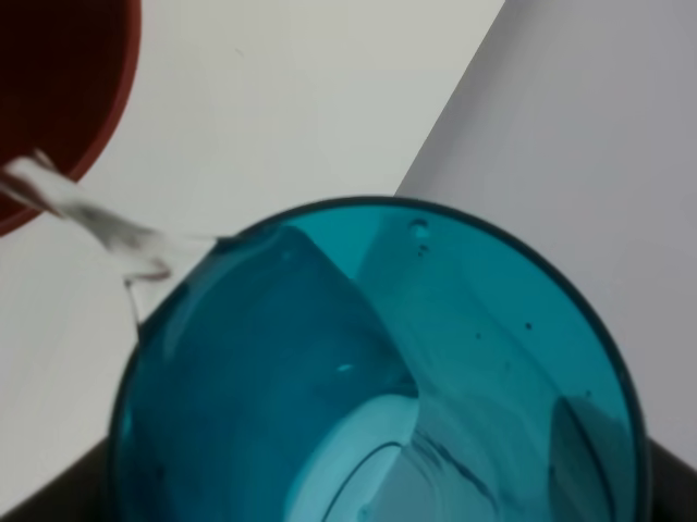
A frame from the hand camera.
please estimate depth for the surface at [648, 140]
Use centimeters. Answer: 43.4 cm
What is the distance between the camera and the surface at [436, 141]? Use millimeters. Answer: 454 mm
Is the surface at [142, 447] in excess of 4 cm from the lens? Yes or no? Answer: yes
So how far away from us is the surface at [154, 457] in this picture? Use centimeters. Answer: 10.1 cm
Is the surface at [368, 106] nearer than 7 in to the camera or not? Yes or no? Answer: no
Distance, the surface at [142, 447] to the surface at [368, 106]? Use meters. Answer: 0.283 m
